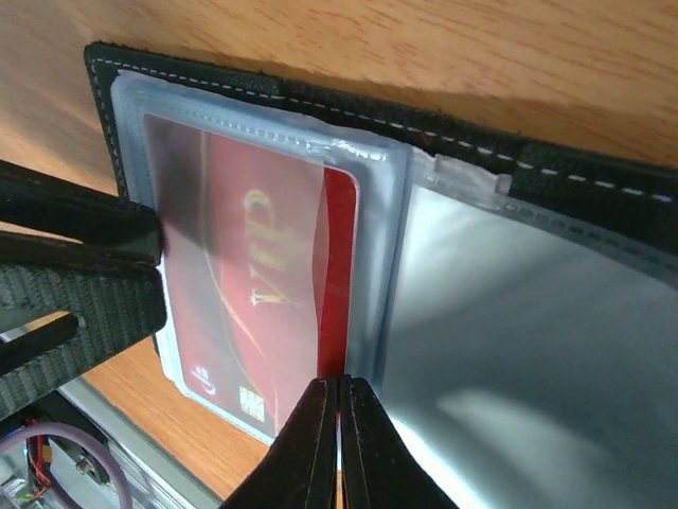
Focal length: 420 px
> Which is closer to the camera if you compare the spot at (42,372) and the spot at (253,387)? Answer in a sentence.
Pretty sure it's the spot at (42,372).
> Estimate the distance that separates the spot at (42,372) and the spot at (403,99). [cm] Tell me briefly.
Around 7.9 centimetres, point to point.
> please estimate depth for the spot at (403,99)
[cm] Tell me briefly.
Estimated at 6.6 centimetres.
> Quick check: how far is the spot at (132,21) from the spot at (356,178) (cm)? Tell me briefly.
Close to 6.5 centimetres.
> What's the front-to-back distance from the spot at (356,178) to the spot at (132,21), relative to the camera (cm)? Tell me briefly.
2.4 centimetres more distance.
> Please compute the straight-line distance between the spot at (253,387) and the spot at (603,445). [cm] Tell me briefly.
Best guess: 7.8 centimetres.
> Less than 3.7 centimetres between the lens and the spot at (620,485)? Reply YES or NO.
NO
